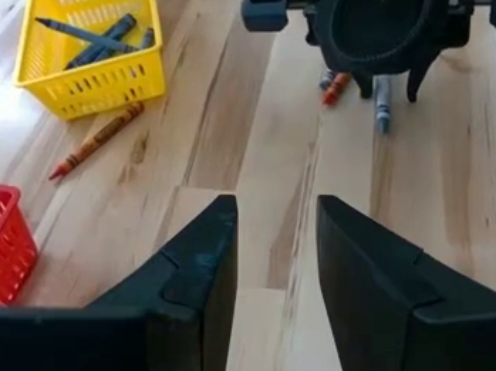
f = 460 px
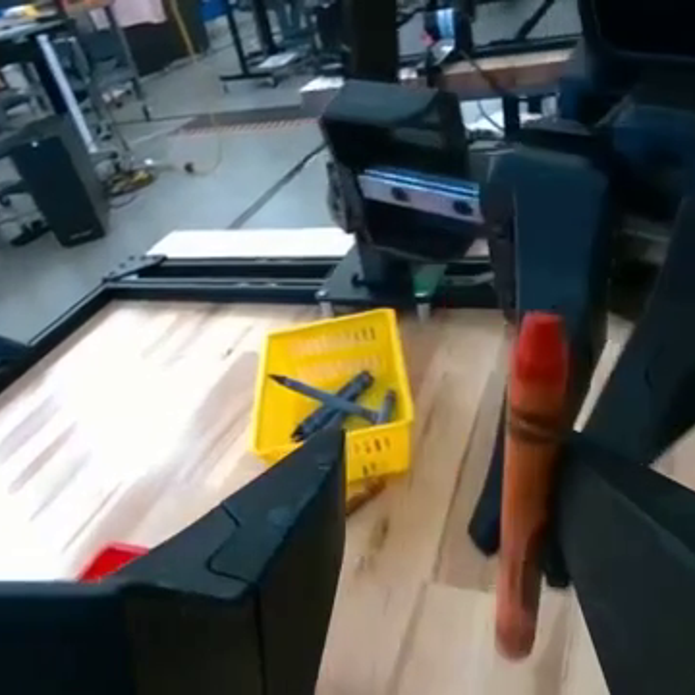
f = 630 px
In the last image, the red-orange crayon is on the right.
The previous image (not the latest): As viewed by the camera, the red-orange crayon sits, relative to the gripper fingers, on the left.
